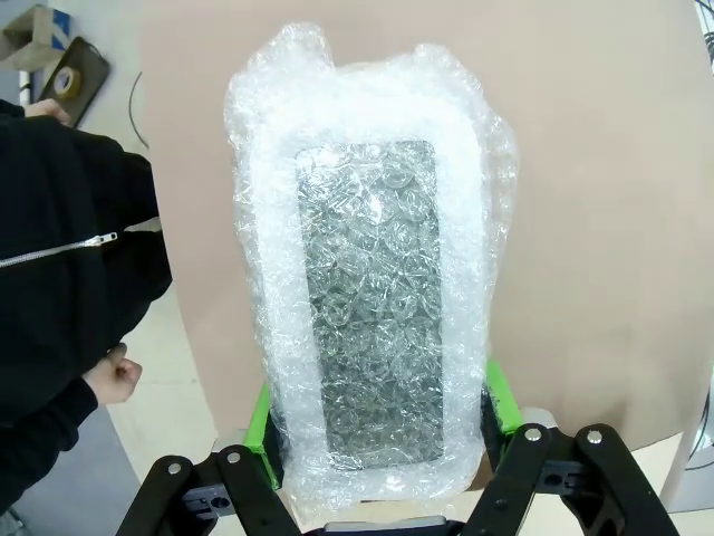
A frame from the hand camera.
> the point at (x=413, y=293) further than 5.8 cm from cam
Yes.
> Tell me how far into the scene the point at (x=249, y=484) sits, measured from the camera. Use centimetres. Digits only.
8.7
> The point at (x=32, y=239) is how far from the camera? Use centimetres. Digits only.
29.0
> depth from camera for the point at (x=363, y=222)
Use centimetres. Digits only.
10.4
